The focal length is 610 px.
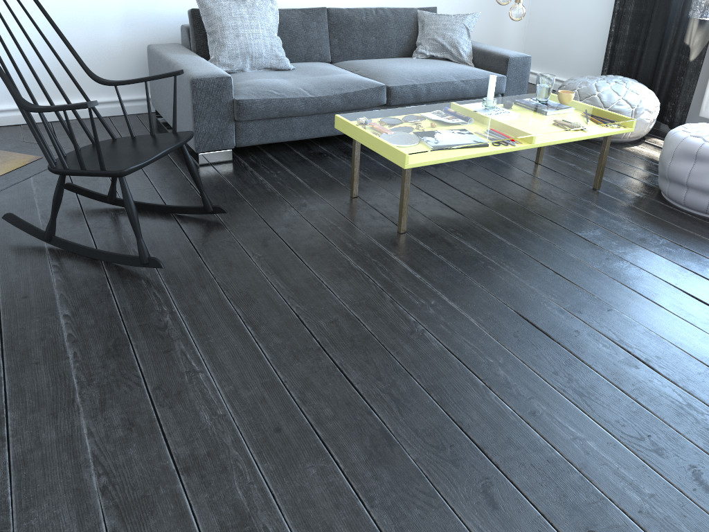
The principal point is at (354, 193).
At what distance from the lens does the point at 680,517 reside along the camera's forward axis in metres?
1.39

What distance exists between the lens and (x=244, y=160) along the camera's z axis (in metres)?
3.41

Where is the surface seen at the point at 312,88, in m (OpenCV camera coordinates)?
(-0.24, -0.61, 3.52)

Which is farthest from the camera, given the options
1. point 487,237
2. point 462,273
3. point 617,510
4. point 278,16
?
point 278,16

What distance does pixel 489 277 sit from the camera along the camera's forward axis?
92.0 inches

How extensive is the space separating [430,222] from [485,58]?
1.95 m

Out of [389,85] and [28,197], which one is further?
[389,85]

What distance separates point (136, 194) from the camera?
2902 mm

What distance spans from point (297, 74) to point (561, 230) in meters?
1.85

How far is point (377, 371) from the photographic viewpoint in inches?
71.1

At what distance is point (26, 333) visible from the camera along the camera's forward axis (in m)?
1.89

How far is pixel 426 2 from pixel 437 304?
136 inches

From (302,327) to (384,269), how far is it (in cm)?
49

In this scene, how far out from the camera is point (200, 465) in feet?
4.80

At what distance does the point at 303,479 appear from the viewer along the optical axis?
4.73 feet

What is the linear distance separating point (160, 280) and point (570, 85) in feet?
10.1

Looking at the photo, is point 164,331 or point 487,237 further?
point 487,237

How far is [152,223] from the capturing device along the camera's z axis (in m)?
2.63

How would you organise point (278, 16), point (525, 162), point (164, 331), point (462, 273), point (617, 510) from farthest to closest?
point (278, 16), point (525, 162), point (462, 273), point (164, 331), point (617, 510)

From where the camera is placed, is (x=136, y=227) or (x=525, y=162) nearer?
(x=136, y=227)

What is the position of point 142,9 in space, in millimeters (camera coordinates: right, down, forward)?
(-1364, -1186, 3932)

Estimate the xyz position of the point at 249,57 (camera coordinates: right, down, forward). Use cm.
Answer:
(-63, -81, 365)

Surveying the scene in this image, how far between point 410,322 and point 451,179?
1.37 m
